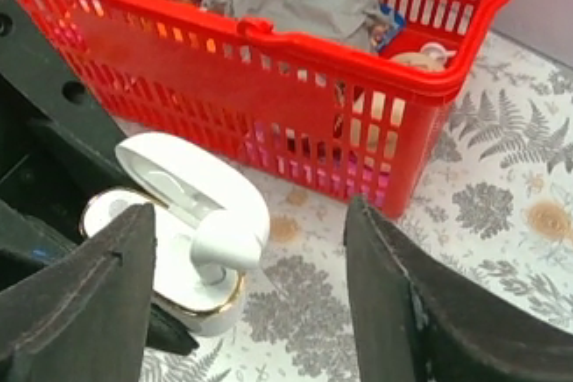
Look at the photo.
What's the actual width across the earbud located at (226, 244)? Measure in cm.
~2 cm.
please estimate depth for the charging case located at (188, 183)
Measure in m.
~0.19 m.
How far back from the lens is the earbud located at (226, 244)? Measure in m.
~0.18 m.
